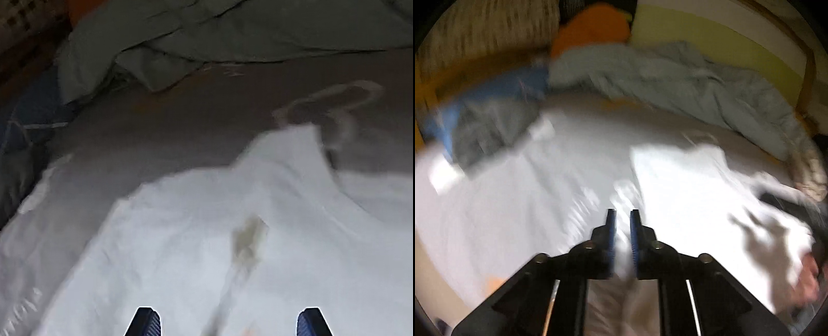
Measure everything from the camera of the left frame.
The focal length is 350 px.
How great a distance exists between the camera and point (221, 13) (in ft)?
1.878

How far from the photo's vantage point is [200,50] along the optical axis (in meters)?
0.580

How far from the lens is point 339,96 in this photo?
35.1cm

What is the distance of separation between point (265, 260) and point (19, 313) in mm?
238

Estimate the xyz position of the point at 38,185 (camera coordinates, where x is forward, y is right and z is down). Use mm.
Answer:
(499, -259, 19)

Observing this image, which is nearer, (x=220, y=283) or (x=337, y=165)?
(x=220, y=283)

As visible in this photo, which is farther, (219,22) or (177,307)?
(219,22)

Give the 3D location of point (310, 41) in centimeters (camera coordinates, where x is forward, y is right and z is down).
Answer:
(45.3, 14.1, -18.2)

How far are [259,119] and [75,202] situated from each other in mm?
229

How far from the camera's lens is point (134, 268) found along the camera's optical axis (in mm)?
246

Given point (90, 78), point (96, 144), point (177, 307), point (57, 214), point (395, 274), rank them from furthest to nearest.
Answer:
point (90, 78) → point (96, 144) → point (57, 214) → point (177, 307) → point (395, 274)

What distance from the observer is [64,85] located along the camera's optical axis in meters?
0.696

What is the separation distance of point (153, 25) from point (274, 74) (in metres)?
0.282

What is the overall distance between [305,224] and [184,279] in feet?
0.281

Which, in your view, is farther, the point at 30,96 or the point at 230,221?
the point at 30,96

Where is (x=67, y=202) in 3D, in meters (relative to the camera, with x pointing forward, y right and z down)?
(0.402, -0.170, 0.038)

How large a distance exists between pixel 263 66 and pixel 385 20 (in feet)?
0.621

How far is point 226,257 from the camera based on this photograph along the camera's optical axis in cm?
21.8

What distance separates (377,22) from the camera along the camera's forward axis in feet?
1.255

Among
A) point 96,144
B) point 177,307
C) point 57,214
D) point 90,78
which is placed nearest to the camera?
point 177,307

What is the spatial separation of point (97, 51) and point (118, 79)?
0.243 feet

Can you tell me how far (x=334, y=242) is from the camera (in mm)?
195

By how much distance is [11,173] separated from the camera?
487 millimetres
